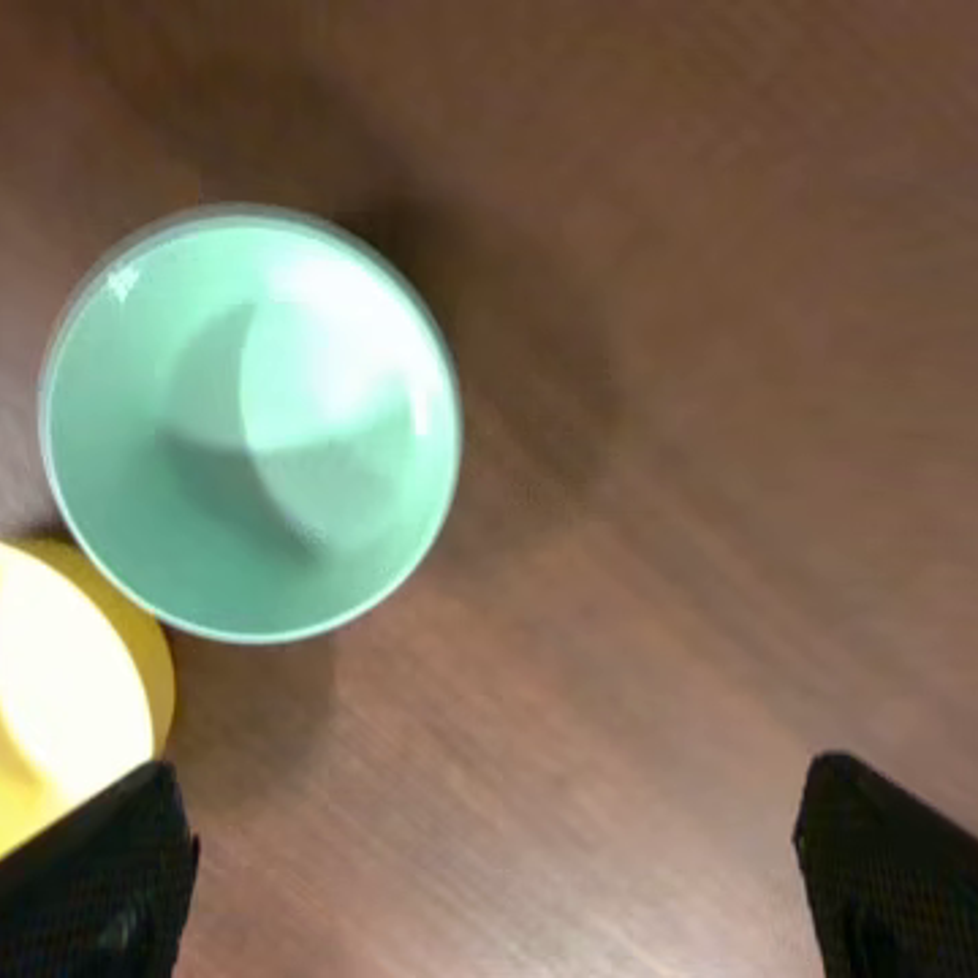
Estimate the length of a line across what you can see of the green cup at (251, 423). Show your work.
Actual size ~ 12.5 cm
Edges: (251, 207), (251, 642)
Size in the image = 642 - 207 = 435 px
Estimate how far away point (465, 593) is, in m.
0.30
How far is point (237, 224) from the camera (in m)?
0.24
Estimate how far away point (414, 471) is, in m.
0.29
